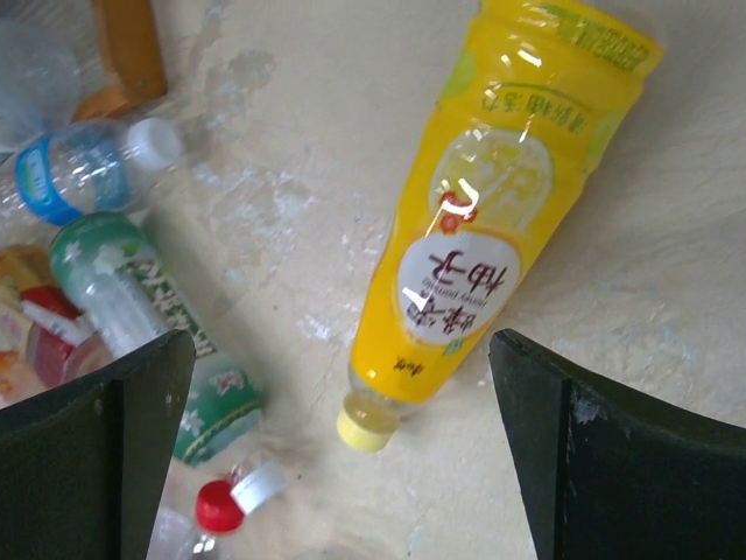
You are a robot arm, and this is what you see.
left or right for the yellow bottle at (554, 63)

right

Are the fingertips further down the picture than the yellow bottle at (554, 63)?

yes

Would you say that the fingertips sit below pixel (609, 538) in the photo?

no

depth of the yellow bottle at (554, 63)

around 15.7cm

